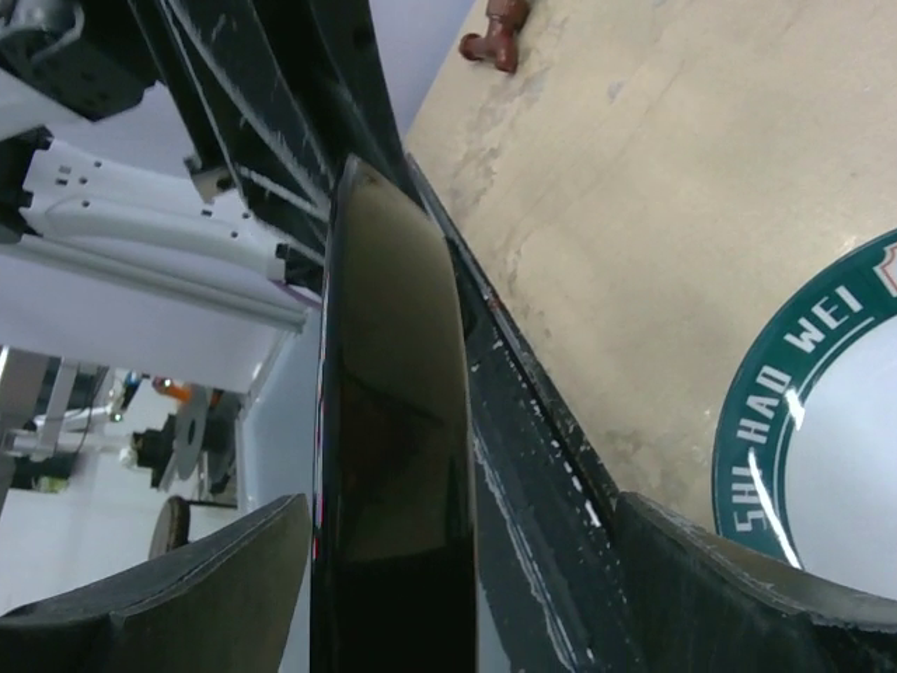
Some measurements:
Q: How far forward of the tool tip is the plate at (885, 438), along the tool axis in cm?
A: 6.7 centimetres.
Q: How much do the fingers need to go left or right to get in line with the plate in cm?
A: That's 16.9 centimetres right.
